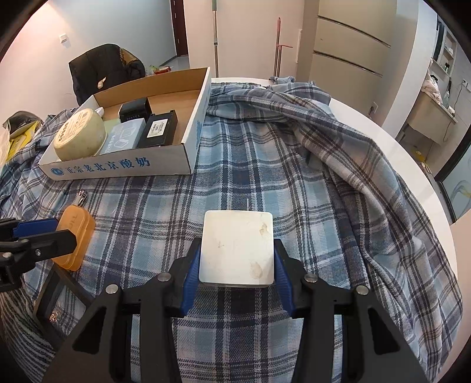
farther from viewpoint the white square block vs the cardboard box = cardboard box
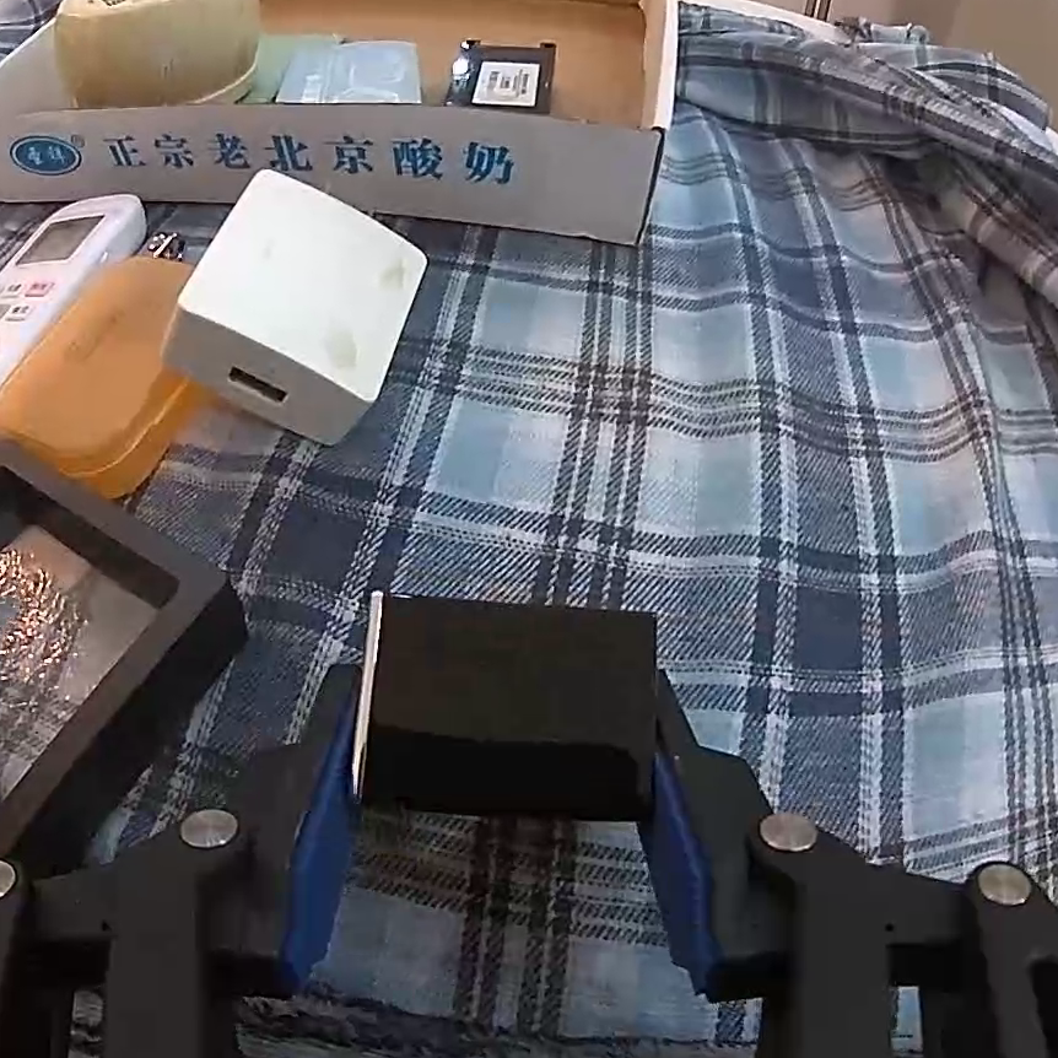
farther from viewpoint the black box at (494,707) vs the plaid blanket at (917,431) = plaid blanket
